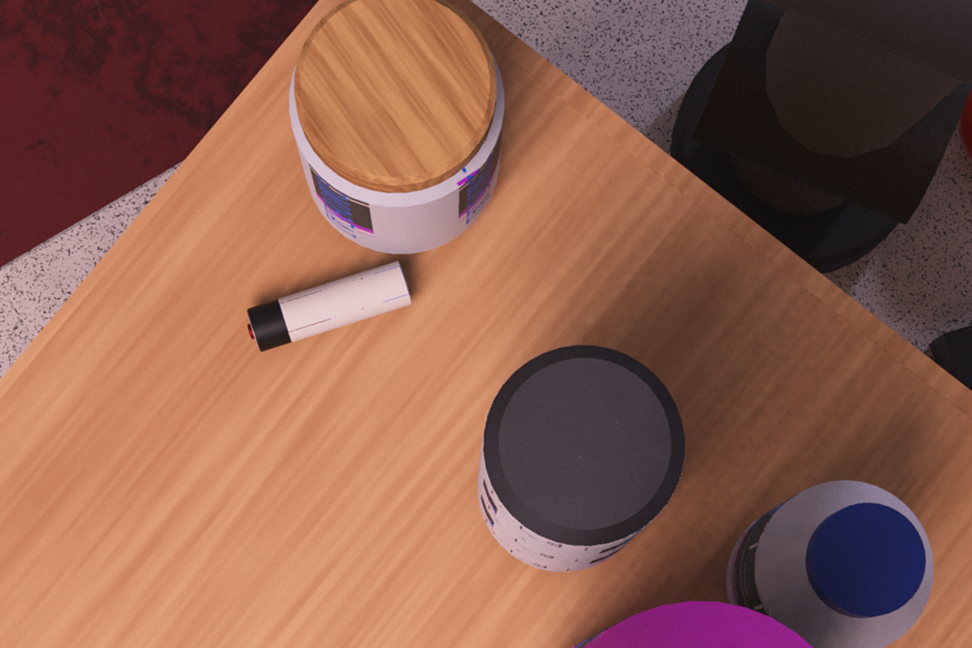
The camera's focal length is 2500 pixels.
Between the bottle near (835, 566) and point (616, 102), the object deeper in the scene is point (616, 102).
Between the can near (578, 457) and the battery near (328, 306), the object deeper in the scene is the battery.
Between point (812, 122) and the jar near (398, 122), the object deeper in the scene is point (812, 122).
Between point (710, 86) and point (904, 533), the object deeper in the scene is point (710, 86).
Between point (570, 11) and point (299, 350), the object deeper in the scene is point (570, 11).
